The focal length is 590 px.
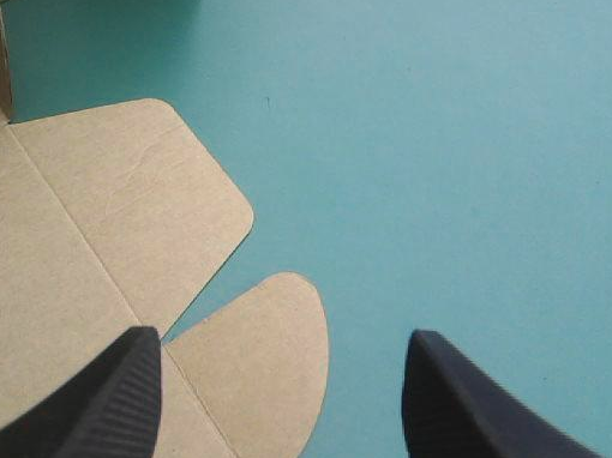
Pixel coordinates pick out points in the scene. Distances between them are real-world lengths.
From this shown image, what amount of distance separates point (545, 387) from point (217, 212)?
227 mm

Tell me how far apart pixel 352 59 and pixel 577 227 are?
202 millimetres

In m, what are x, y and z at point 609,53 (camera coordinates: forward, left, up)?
(0.500, -0.248, 0.145)

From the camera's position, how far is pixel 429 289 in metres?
0.39

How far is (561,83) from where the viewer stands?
0.48 m

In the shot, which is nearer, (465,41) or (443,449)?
(443,449)

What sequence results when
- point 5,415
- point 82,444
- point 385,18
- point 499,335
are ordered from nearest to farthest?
point 82,444
point 5,415
point 499,335
point 385,18

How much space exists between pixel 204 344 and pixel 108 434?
10.22 inches

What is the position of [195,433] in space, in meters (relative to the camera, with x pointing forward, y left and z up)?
(0.322, 0.060, -0.110)

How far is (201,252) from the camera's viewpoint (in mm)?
367

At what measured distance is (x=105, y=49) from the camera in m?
0.42

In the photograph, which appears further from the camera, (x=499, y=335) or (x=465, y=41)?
(x=465, y=41)

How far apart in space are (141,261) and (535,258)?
0.26m

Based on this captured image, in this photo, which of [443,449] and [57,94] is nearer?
[443,449]

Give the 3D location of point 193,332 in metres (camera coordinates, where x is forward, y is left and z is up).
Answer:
(0.345, 0.066, -0.061)

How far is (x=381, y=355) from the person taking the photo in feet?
1.18

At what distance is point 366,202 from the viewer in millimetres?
405

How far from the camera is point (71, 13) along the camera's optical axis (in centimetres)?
43.0

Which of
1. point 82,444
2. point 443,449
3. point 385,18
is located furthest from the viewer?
point 385,18

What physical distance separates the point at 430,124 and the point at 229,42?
0.16 meters

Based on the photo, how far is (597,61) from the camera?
1.620 feet

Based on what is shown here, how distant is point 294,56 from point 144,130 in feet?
0.42

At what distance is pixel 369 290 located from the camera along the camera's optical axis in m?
0.38
